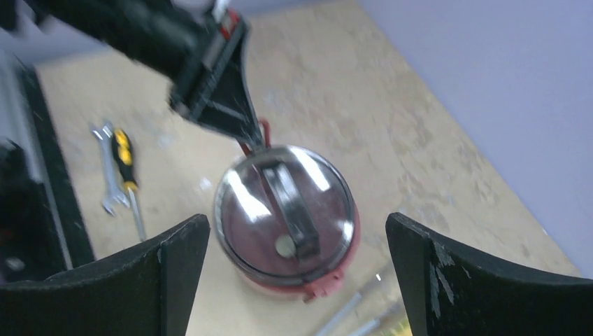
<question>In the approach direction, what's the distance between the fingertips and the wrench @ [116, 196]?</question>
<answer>20.8 centimetres</answer>
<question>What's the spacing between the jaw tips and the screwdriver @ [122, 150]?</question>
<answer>43.1 centimetres</answer>
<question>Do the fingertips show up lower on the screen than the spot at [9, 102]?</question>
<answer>Yes</answer>
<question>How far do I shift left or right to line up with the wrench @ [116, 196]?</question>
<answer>Left 28.2 centimetres</answer>
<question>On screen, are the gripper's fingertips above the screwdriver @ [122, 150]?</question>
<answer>No</answer>
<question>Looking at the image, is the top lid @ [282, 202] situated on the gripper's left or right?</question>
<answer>Left</answer>
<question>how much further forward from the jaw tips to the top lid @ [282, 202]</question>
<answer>10.0 centimetres</answer>
